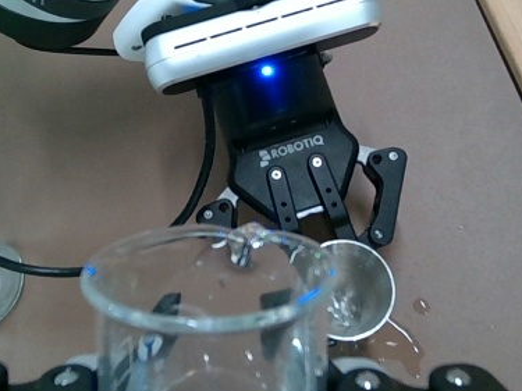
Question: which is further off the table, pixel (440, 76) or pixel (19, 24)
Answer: pixel (19, 24)

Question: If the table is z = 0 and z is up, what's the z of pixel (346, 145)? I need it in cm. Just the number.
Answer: 11.6

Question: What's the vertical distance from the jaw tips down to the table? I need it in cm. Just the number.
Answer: 21.9

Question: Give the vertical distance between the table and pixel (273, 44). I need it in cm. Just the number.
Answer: 18.4

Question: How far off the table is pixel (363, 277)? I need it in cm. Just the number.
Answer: 10.1

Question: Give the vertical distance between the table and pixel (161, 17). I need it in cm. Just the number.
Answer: 19.4

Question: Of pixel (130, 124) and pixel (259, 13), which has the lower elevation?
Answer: pixel (130, 124)

